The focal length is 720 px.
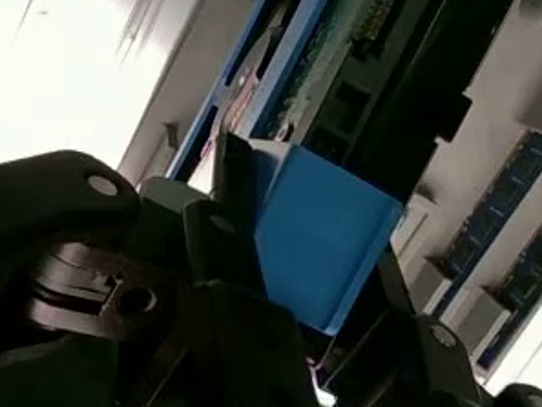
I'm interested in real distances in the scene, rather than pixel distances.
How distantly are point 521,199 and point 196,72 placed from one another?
0.499 ft

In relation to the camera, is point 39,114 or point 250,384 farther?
point 39,114

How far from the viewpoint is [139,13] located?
306 millimetres

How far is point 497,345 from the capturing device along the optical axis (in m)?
0.344

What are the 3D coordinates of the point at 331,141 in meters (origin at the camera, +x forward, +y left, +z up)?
(0.128, -0.010, 0.011)

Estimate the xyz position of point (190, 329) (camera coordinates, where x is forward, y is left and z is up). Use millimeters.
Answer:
(93, 11, -16)

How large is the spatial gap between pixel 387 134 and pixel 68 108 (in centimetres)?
21.7

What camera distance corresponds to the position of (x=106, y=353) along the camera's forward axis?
0.347ft

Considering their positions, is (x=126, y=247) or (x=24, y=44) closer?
(x=126, y=247)

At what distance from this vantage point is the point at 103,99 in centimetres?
31.4

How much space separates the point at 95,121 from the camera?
0.316 m

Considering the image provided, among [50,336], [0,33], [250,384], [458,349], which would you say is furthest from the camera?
[0,33]

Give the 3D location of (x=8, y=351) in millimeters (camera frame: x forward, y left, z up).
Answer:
(100, 38, -21)

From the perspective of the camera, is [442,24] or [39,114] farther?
[39,114]

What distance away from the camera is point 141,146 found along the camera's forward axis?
0.321 metres

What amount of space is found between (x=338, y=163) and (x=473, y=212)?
0.761 ft

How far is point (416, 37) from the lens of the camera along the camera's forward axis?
12.5cm

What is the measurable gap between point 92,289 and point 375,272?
0.059 metres

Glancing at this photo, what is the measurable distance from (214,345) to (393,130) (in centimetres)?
5.8

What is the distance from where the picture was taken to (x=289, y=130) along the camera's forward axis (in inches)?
5.65

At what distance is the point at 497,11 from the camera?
125 mm

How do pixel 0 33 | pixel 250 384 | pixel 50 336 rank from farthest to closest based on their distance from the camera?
pixel 0 33
pixel 50 336
pixel 250 384
